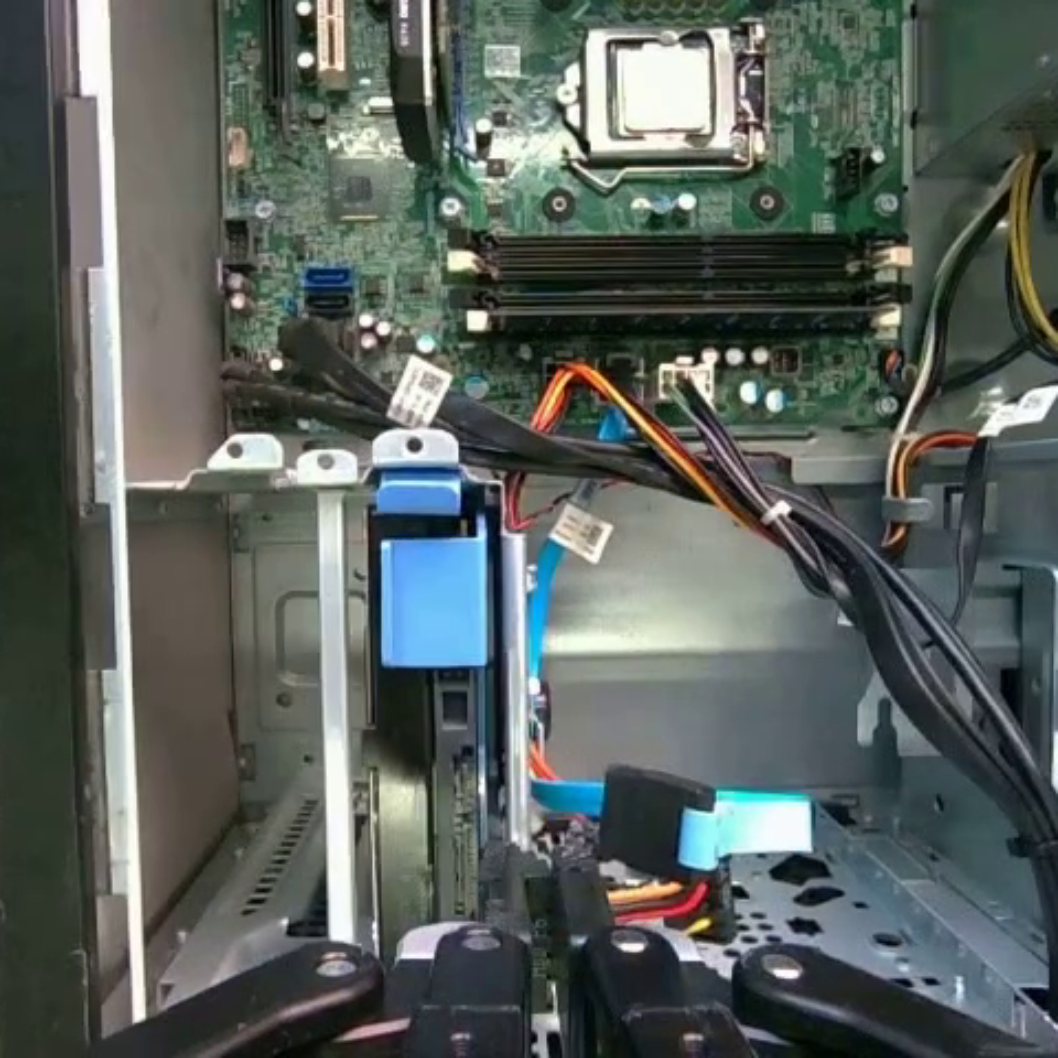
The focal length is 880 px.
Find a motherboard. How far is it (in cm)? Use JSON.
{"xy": [508, 188], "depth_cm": 31.1}
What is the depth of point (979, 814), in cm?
27.9
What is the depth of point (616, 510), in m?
0.34
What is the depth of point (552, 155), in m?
0.31
